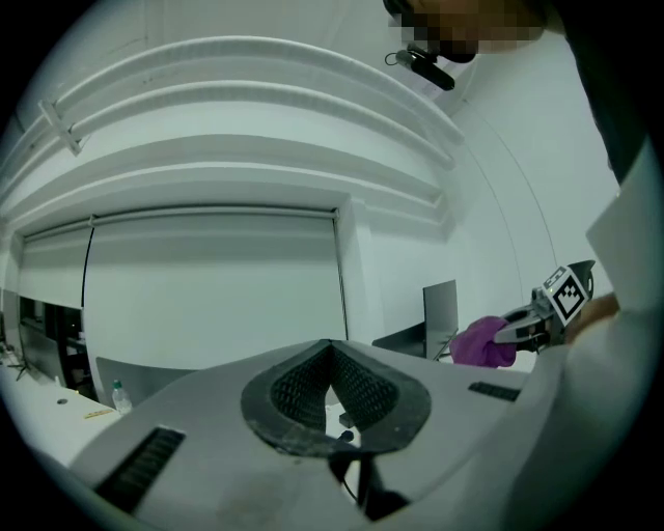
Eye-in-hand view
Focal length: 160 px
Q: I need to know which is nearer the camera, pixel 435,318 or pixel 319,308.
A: pixel 435,318
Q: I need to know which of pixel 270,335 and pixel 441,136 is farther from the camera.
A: pixel 441,136
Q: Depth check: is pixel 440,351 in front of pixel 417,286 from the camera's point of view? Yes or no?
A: yes
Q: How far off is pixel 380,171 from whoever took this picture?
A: 97.3 cm
